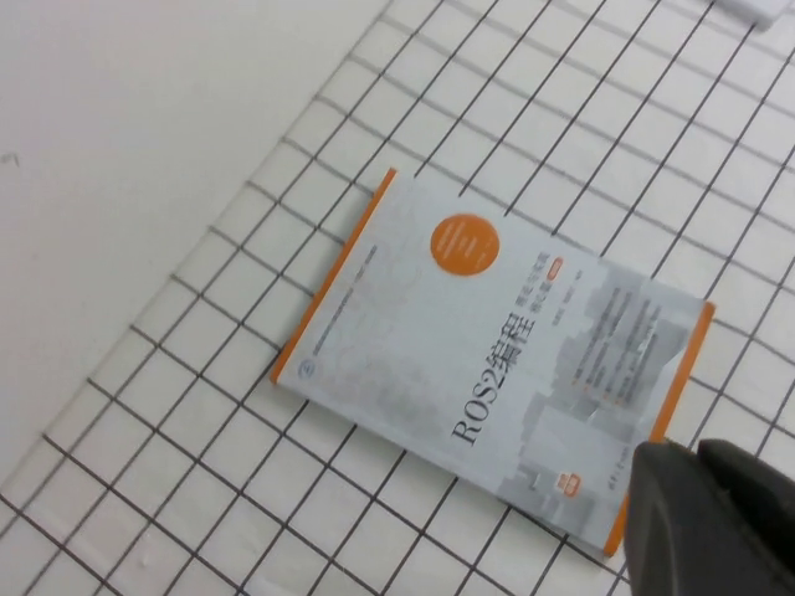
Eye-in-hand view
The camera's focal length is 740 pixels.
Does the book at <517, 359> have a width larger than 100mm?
yes

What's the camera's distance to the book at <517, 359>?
20.8in

